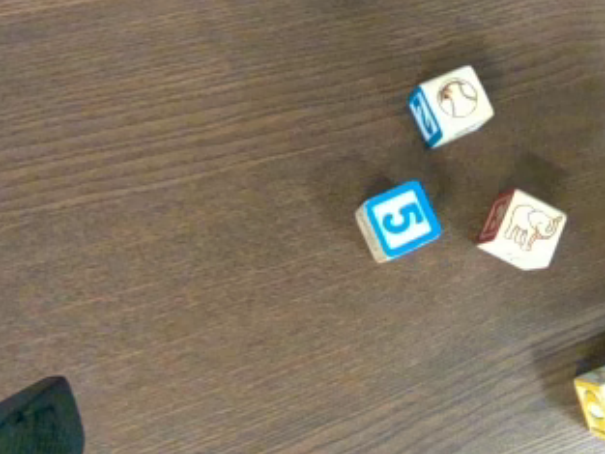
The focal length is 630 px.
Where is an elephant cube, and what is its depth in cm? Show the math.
Position in the image: (520, 232)
Edges: (490, 215), (556, 247)
Size in the image = √((556 - 490)² + (247 - 215)²) = 73 px
Actual size ≈ 3.7 cm
Distance from the camera = focal length · actual size / size in the image = 630 · 3.7 / 73 = 31.9 cm
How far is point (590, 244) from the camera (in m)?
0.354
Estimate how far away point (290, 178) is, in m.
0.328
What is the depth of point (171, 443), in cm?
29.2
